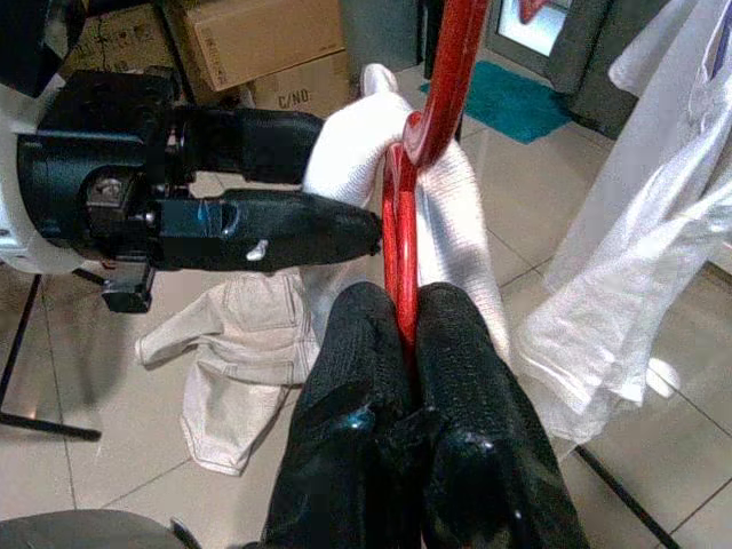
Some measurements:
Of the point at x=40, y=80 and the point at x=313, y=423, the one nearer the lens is the point at x=313, y=423.
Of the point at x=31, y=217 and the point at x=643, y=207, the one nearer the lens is the point at x=31, y=217.
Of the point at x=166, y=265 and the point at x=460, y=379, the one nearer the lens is the point at x=460, y=379.
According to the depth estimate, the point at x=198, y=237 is 0.122 meters from the camera.
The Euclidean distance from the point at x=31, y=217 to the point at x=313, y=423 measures 0.105 meters.
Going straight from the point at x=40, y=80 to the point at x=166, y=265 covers 0.053 meters.
